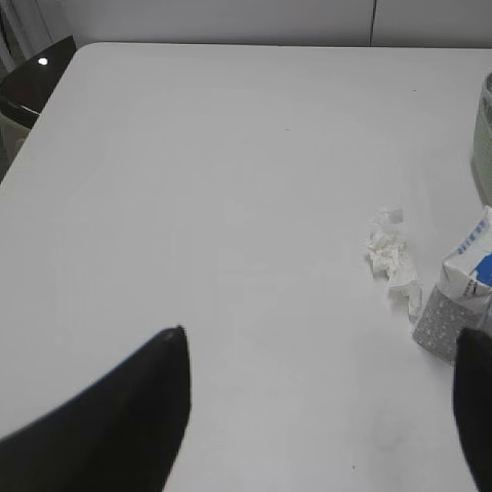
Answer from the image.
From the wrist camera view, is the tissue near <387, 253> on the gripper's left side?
no
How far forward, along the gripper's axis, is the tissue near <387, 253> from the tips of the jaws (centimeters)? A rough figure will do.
29 centimeters.
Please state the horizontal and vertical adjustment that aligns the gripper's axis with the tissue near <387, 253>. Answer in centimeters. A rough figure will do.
6 centimeters right, 10 centimeters down.
